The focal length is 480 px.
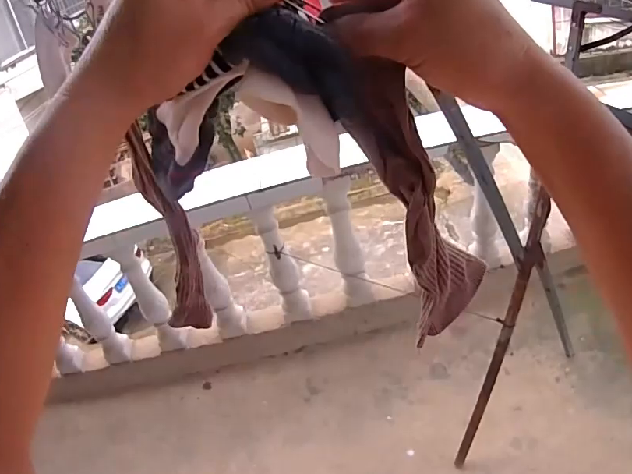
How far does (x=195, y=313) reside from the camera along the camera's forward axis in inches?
16.12

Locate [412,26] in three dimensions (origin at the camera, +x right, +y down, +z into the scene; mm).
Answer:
(45, -101, 211)

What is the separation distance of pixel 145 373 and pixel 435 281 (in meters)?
1.738

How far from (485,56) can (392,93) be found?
0.064 metres

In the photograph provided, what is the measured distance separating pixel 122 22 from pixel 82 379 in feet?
6.500

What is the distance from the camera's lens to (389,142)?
28.0 cm

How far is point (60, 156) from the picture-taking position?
193 mm

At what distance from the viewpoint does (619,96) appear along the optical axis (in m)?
1.466

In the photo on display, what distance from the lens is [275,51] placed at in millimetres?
216

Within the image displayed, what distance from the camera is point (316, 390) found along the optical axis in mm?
1760

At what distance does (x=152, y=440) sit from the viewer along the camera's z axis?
164.4 centimetres

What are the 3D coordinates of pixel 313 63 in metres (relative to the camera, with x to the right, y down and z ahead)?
(-0.002, -0.082, 0.218)

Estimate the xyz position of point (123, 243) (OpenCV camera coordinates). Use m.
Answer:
(-0.700, 0.020, 1.644)

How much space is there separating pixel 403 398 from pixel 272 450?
0.499 meters

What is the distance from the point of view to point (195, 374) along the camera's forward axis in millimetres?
1856

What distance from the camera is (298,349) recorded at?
1.889 metres
